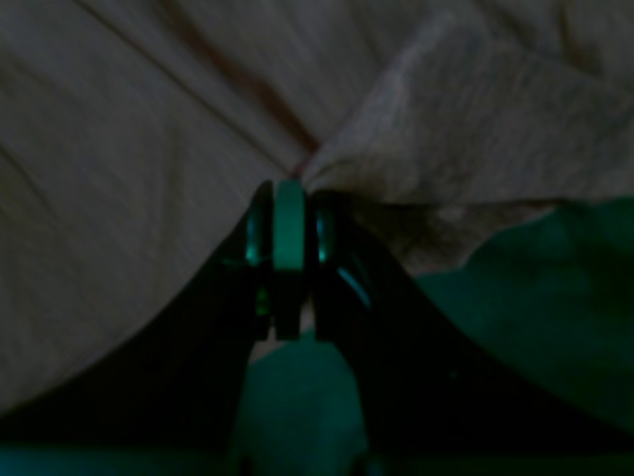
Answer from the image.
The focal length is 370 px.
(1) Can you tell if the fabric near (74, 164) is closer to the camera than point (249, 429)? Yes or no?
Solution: yes
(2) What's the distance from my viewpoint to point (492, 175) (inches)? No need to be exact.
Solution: Maybe 5 inches.
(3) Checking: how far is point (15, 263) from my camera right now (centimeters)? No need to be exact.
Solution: 19 centimeters, roughly.
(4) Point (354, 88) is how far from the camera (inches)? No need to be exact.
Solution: It's roughly 5 inches from the lens.
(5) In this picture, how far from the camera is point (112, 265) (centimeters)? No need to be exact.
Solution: 18 centimeters from the camera.
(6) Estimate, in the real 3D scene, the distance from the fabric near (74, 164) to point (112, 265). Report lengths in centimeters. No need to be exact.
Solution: The distance is about 5 centimeters.
